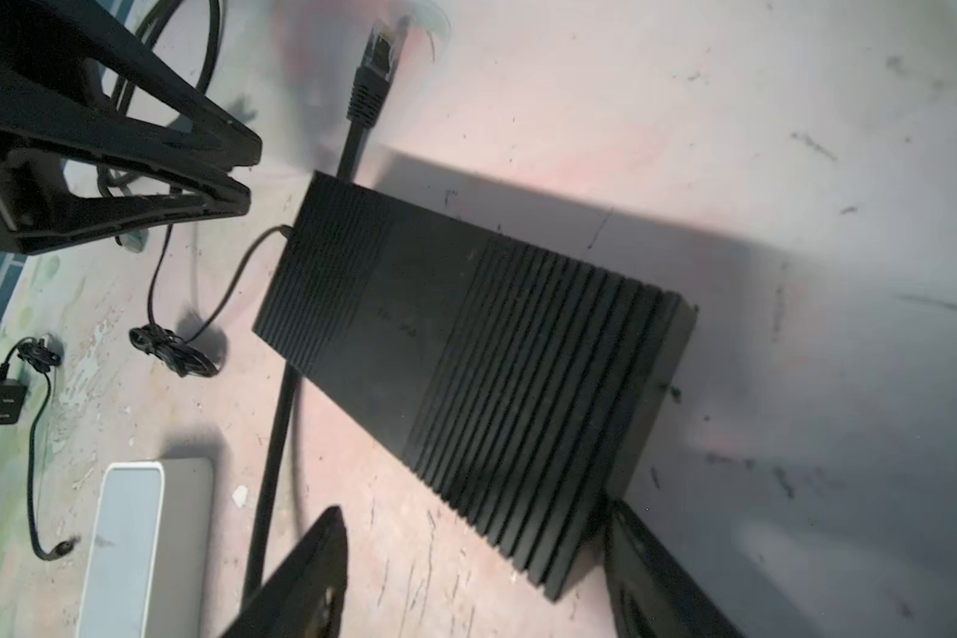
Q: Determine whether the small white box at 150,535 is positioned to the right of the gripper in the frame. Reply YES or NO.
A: NO
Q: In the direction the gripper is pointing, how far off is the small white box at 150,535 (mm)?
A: 58 millimeters
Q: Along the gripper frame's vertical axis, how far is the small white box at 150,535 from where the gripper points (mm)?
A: 88 millimeters down
